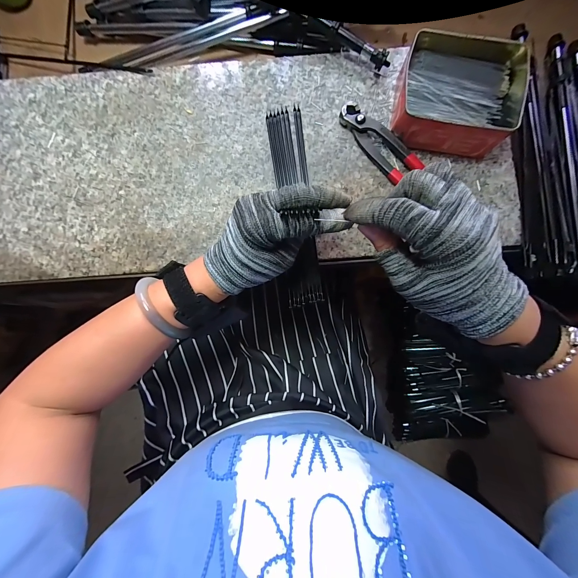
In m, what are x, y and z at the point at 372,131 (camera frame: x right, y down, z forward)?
(0.100, -0.188, 0.309)

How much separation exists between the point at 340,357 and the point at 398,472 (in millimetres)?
216

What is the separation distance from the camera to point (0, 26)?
357 mm

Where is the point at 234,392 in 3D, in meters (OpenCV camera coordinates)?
(-0.081, 0.154, 0.388)

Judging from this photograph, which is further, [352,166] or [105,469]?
[105,469]

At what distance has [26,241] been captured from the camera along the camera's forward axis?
0.313 metres

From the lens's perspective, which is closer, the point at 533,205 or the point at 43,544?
the point at 43,544

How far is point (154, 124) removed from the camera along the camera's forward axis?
32.0cm

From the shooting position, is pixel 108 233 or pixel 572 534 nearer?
pixel 572 534

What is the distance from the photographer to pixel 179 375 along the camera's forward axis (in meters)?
0.425

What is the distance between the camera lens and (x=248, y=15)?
0.313m

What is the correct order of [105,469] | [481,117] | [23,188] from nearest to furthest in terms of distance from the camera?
1. [481,117]
2. [23,188]
3. [105,469]

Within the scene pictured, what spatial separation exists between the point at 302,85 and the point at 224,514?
17.10 inches

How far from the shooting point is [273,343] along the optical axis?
1.500 feet

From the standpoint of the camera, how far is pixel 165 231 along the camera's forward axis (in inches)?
12.18

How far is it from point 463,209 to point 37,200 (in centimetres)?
44.3

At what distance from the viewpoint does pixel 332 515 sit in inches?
7.53

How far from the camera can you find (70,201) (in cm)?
31.5

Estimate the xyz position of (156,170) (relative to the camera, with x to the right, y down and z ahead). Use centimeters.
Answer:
(-16.1, -14.4, 31.5)

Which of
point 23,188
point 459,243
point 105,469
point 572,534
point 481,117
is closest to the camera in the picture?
point 459,243

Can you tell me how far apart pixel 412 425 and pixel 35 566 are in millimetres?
1036

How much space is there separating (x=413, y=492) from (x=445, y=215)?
0.214 m

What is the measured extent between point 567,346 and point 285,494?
0.234 m
